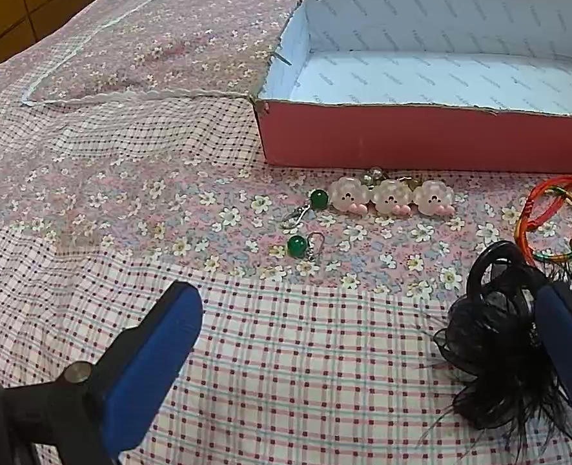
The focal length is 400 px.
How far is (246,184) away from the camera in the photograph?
0.755 feet

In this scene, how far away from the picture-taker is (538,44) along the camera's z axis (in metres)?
0.27

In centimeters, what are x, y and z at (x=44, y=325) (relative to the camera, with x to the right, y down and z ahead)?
(-12.8, 5.1, 17.6)

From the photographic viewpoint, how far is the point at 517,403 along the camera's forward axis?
0.11 metres

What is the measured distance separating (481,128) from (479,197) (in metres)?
0.04

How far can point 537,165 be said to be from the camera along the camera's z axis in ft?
0.63

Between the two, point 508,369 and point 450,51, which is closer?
point 508,369

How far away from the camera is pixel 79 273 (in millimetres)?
196

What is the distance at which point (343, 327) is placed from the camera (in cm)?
16.2

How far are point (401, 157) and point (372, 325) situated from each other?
10.0cm

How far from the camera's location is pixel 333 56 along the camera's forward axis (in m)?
0.32

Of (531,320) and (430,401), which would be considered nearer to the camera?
(531,320)

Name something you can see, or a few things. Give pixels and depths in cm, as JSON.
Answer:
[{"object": "black feathered hairpiece", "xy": [490, 347], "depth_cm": 11.9}]

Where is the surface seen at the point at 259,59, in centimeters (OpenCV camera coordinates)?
(-2.7, -14.8, 32.3)

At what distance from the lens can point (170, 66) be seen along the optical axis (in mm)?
347

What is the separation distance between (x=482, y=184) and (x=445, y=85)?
0.347 feet

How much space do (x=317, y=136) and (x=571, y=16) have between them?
0.26m

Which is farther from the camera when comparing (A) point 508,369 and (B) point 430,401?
(B) point 430,401
